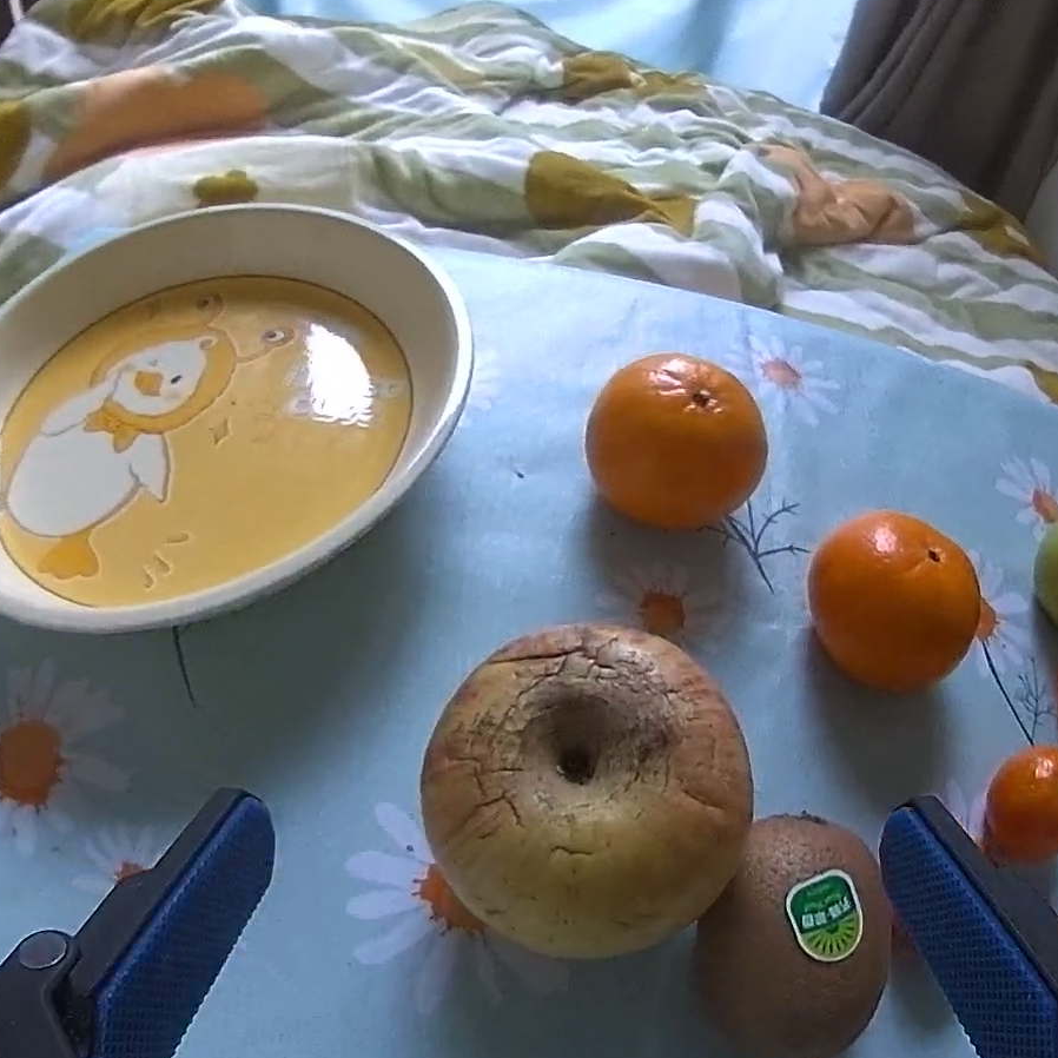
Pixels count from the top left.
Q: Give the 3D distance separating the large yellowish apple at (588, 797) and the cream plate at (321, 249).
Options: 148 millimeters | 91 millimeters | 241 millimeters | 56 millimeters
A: 241 millimeters
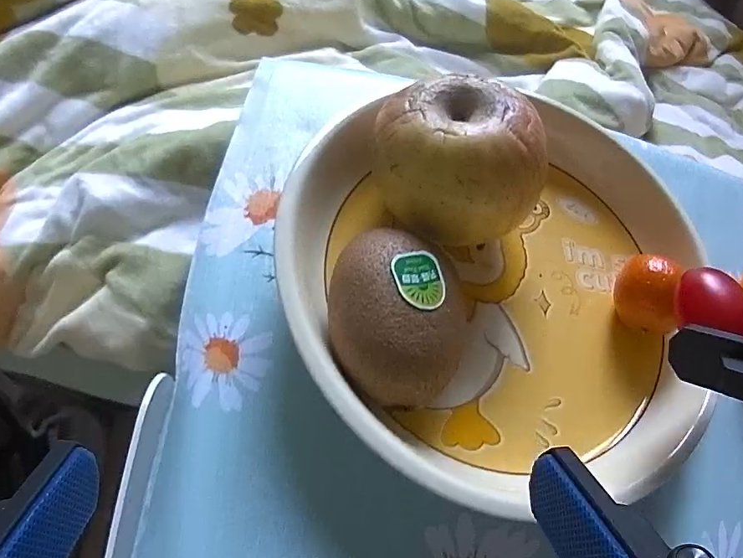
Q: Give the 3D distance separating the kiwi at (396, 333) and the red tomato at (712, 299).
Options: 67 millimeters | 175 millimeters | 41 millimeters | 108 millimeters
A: 108 millimeters
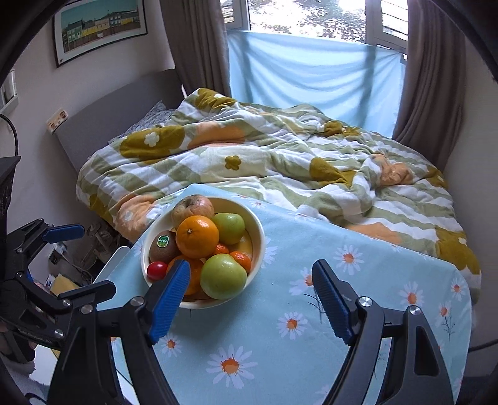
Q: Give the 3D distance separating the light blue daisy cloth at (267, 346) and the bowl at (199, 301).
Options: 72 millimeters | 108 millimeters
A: 108 millimeters
